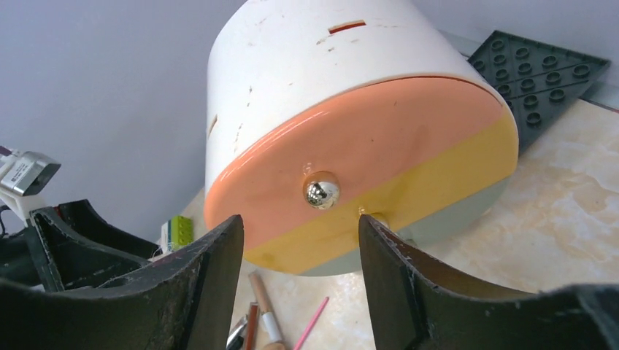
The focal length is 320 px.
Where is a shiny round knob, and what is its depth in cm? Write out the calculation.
Pixel: (321, 187)
Edge pixels: (321, 172), (321, 208)
Size in the image = 208 - 172 = 36 px
Actual size ~ 2.1 cm
Depth = focal length * actual size / size in the image = 320 * 2.1 / 36 = 18.7 cm
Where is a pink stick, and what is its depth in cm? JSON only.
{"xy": [319, 311], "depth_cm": 38.7}
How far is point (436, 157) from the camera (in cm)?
19.6
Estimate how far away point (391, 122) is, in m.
0.167
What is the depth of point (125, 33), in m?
0.474
